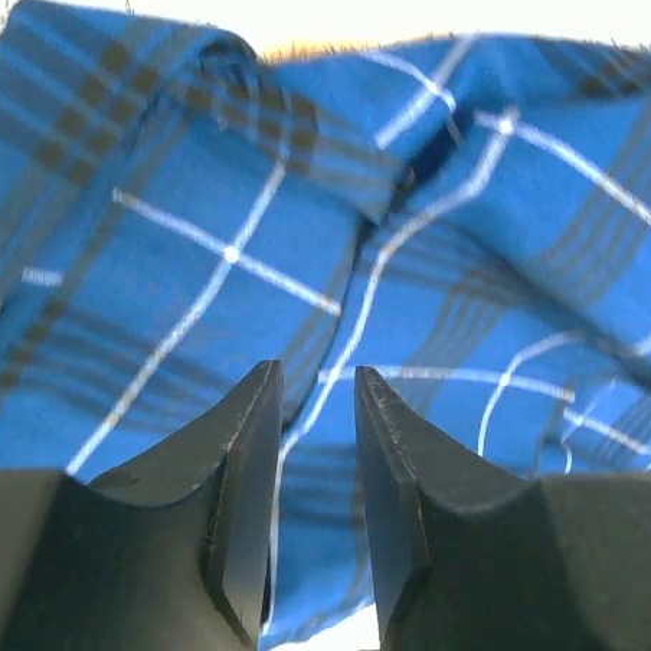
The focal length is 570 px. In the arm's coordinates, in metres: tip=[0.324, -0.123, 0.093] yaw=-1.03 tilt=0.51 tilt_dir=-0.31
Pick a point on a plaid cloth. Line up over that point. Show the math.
Plaid cloth: pixel (539, 229)
Going straight down, the gripper lands at: (252, 279)
Gap right in the image ~ 0.087 m
Gap up in the image ~ 0.020 m
Image right, in the arm's axes = (cos(yaw), sin(yaw)) = (cos(-1.03), sin(-1.03)) = (0.515, -0.857)
Image up, in the arm's axes = (-sin(yaw), cos(yaw)) = (0.857, 0.515)
Move = gap right * image right + gap up * image up = 0.087 * (0.515, -0.857) + 0.020 * (0.857, 0.515) = (0.062, -0.064) m
Target = tip + move = (0.324, -0.123) + (0.062, -0.064) = (0.386, -0.187) m
Distance to move = sqrt(0.062**2 + (-0.064)**2) = 0.089 m
Lined up before the move (within 0.02 m)? 0.089 >= 0.02, so no
